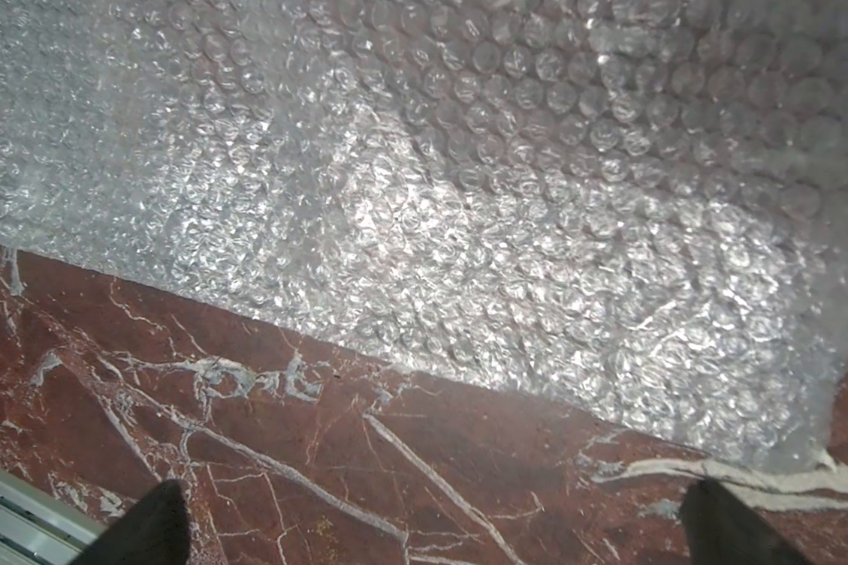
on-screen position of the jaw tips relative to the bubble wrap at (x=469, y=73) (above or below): Below.
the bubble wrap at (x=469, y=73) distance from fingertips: 5 inches.
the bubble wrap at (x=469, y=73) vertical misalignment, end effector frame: Up by 2 inches.
